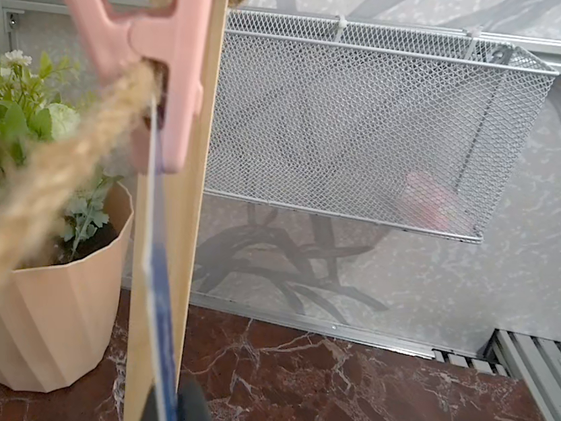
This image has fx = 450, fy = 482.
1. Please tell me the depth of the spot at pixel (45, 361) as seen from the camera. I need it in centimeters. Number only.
45.3
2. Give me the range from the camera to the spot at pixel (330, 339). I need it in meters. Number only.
0.664
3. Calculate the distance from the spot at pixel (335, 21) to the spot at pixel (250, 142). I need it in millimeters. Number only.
176
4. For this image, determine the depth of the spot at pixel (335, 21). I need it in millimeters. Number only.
516
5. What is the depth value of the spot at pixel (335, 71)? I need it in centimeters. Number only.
55.2
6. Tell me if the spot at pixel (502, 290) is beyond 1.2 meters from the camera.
no
